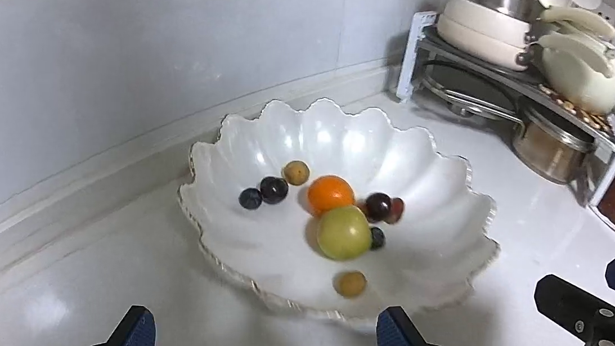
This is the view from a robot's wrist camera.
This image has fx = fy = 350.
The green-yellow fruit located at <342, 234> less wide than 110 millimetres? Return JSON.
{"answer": true}
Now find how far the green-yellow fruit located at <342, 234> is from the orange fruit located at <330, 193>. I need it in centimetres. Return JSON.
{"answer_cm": 5.2}
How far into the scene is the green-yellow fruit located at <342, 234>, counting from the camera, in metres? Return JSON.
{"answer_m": 0.275}
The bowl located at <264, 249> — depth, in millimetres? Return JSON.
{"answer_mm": 309}
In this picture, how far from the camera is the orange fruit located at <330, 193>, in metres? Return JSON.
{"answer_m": 0.312}
